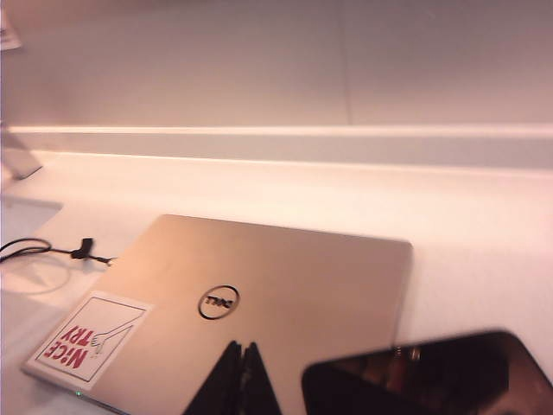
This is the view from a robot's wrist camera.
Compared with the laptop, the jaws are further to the right in the image.
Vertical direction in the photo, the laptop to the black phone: down.
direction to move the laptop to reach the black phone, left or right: right
